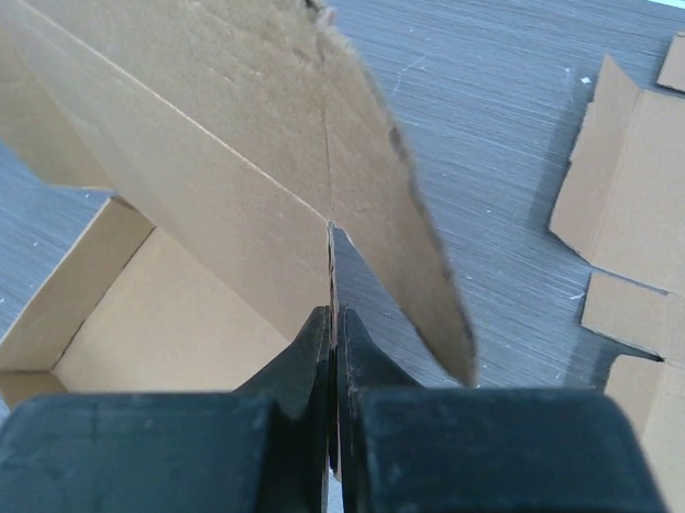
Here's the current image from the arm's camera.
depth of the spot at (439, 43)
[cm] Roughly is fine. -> 44cm
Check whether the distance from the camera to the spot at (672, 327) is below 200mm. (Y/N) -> N
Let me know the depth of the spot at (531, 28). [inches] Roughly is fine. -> 17in
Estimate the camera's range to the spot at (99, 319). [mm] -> 411mm
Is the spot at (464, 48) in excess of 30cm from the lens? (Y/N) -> Y
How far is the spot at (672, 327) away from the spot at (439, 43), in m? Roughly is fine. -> 0.34m
